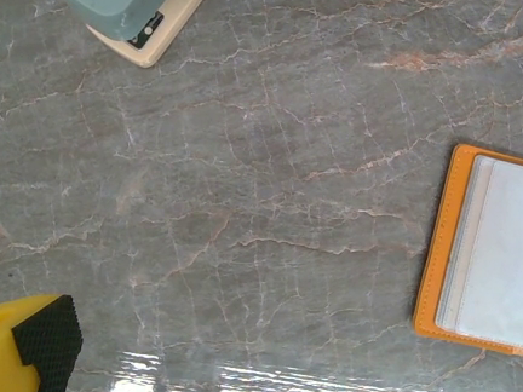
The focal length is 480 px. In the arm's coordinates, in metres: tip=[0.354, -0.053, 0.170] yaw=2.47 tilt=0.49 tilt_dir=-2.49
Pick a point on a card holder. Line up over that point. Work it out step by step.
Card holder: pixel (510, 251)
Spot straight below the gripper: (275, 215)
Gap right in the picture ≈ 0.125 m
Gap up in the picture ≈ -0.021 m
Picture right, in the arm's axes = (cos(yaw), sin(yaw)) = (cos(2.47), sin(2.47)) = (-0.783, 0.622)
Picture up, in the arm's axes = (-sin(yaw), cos(yaw)) = (-0.622, -0.783)
Move = gap right · picture right + gap up · picture up = 0.125 · (-0.783, 0.622) + (-0.021) · (-0.622, -0.783) = (-0.085, 0.094) m
Goal = tip + move = (0.354, -0.053) + (-0.085, 0.094) = (0.269, 0.041) m
Length of the move = √((-0.085)² + 0.094²) = 0.127 m
Lined up already (within 0.02 m)? 0.127 ≥ 0.02, so no
